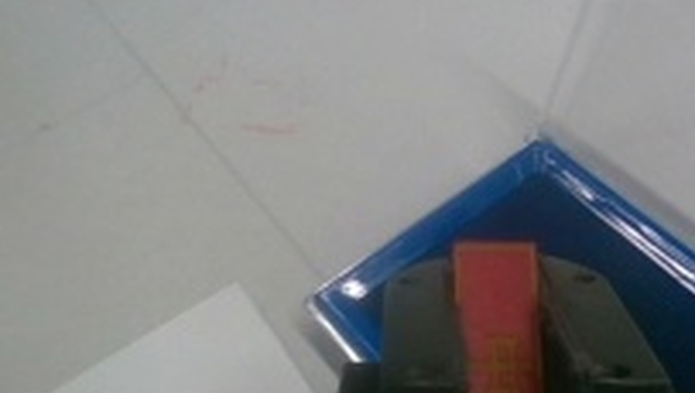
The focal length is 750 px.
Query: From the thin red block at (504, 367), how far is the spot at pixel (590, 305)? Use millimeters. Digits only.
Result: 13
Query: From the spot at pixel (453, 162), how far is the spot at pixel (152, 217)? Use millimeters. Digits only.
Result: 98
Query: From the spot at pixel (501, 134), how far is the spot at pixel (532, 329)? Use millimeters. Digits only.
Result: 158
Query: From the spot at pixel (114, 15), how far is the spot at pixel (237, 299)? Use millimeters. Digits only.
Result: 155
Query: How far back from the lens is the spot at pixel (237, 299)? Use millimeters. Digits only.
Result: 220
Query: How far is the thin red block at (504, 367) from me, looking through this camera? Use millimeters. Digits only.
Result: 89
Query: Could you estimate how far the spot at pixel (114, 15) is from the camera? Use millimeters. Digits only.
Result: 320
